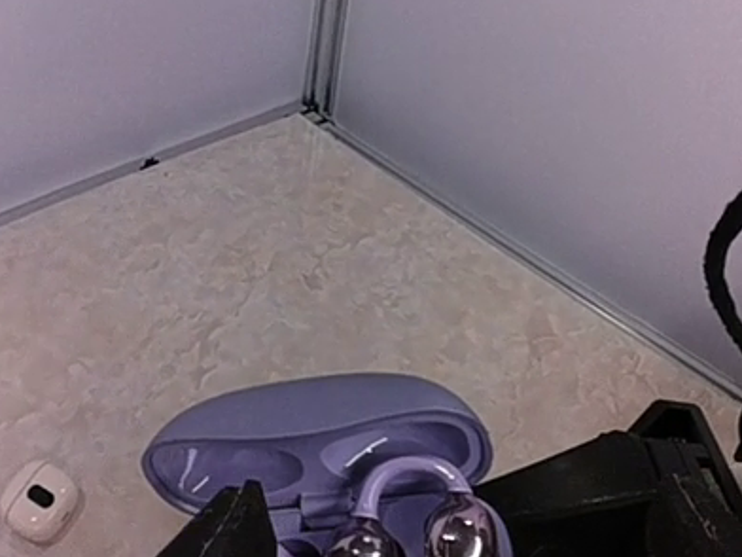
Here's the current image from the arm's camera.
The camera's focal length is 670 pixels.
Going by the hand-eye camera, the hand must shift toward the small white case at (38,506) down.
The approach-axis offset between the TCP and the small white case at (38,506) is 15 cm.
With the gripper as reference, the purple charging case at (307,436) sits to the left.
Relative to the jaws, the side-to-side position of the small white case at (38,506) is 26 cm left.
